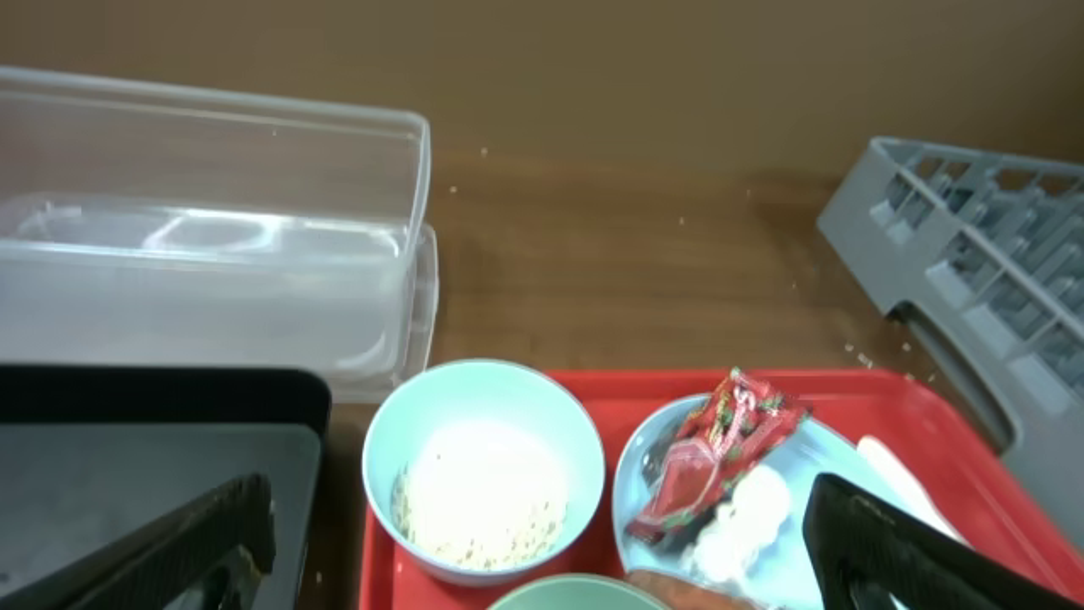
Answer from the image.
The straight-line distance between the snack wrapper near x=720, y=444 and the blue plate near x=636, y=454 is 5 centimeters.
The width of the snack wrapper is 5 centimeters.
